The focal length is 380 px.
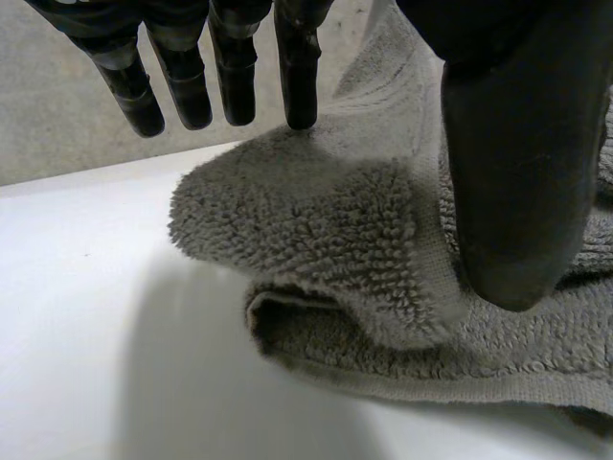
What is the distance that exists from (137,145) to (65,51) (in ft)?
0.496

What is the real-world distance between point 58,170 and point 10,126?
0.265ft

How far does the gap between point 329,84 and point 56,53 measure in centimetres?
40.2

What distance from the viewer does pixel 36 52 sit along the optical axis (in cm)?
51.0

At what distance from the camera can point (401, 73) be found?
0.645 feet

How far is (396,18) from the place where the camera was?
21.0 centimetres

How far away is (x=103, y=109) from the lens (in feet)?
1.826

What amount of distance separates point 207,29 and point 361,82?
426 millimetres

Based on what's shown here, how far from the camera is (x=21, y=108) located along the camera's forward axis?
1.738ft

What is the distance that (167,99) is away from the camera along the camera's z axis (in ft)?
1.876

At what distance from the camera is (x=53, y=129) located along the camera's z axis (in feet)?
1.802

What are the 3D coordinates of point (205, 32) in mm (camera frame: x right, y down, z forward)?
(-150, -296, 550)

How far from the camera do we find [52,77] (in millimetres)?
525

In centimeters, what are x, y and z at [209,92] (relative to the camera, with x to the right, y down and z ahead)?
(-15.3, -22.0, 58.5)

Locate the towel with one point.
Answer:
[327, 240]

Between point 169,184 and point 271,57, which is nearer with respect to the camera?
point 169,184
